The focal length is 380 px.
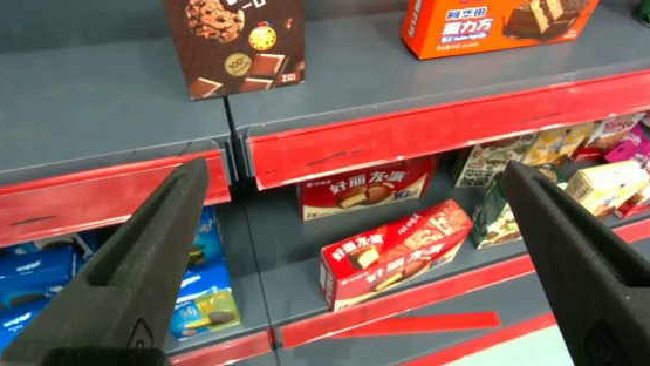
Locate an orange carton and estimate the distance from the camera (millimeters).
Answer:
(508,7), 306 millimeters

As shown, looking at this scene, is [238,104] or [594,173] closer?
[238,104]

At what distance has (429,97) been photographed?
0.289 metres

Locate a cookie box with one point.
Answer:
(230,25)

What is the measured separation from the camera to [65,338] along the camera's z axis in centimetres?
6.4

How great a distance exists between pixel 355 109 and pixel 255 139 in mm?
75

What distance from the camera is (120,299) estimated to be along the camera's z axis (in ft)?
0.237

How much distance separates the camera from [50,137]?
0.253m

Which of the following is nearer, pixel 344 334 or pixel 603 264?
pixel 603 264

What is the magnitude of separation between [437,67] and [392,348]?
51.1 centimetres

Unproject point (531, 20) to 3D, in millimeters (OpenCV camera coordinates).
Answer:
(177, -139, 322)

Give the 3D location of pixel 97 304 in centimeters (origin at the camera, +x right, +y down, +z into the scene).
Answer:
(-4.2, 2.2, 7.0)

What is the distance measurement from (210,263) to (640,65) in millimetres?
506

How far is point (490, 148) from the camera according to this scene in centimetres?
67.1

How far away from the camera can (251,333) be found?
0.568 metres

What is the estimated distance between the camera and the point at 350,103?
0.279 metres

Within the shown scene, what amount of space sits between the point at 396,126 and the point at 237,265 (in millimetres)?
443

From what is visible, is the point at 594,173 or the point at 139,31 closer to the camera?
the point at 139,31

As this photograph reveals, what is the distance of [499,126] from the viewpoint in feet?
1.019
